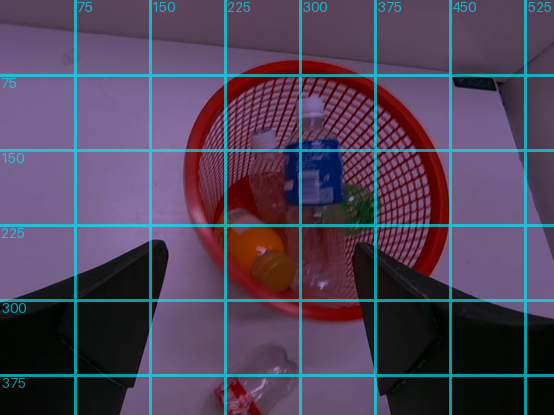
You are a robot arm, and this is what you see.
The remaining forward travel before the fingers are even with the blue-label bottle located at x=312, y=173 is 18.1 cm.
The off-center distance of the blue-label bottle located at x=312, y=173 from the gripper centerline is 4.9 cm right.
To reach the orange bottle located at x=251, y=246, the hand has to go left.
